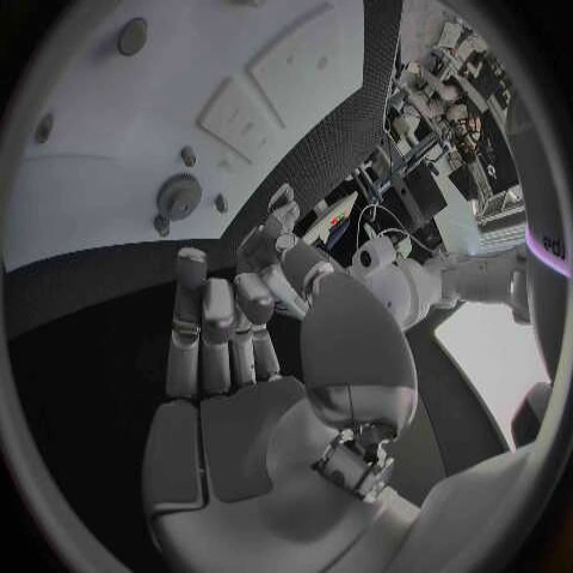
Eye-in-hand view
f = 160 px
1. Quick one: depth of pixel (203, 215)?
10 inches
2. Compute the depth of pixel (277, 171) in camera coordinates.
11 inches
3. what's the real distance pixel (340, 117) to pixel (370, 131)
7 inches
4. What is the depth value of pixel (271, 151)?
9 inches
5. Need depth of pixel (222, 232) from the camera.
13 inches
6. Estimate how far from the lens pixel (340, 117) is.
9 inches
